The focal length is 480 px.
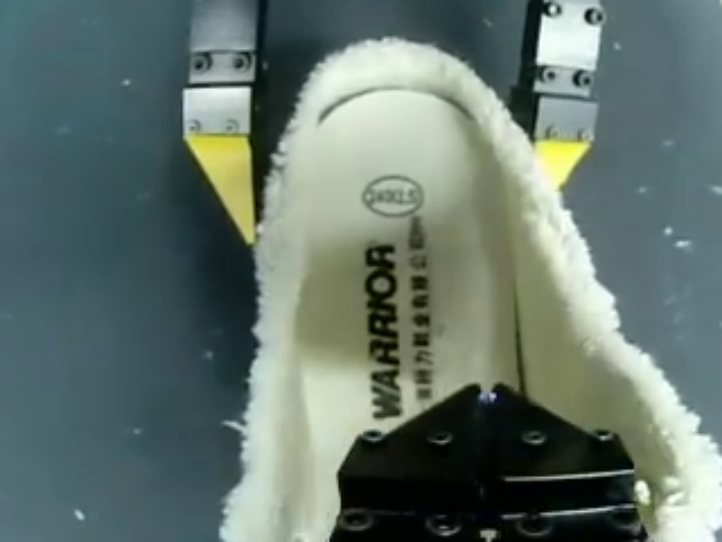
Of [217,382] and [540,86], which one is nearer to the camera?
[540,86]

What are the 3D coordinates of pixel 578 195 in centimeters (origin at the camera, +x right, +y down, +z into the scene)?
(8.4, -2.9, 16.9)

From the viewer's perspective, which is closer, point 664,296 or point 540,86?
point 540,86

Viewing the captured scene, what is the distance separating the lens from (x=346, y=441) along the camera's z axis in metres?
0.139

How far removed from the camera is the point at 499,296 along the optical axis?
13.3cm

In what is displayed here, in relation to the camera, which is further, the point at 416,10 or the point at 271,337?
the point at 416,10

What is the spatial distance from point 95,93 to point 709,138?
0.906 ft

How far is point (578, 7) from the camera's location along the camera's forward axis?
112 mm

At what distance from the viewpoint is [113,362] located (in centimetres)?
15.6

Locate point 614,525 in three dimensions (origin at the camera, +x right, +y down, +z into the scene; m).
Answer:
(0.038, 0.044, 0.063)

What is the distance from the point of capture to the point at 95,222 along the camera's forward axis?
6.28 inches

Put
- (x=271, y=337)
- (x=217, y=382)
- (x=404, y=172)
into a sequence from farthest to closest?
(x=217, y=382), (x=404, y=172), (x=271, y=337)

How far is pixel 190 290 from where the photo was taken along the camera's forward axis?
6.27 inches

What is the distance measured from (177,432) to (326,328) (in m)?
0.072

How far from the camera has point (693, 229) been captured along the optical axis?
0.170 m

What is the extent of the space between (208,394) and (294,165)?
88 mm

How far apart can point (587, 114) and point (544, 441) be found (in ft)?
0.314

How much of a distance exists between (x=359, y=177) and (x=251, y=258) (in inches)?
2.01

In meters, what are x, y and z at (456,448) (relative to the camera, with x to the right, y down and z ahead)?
(0.017, 0.035, 0.088)

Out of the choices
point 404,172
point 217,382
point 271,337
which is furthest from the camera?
point 217,382

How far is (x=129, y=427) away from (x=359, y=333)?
97mm

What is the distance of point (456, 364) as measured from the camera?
0.135 m

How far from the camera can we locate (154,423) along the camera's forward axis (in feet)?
0.507
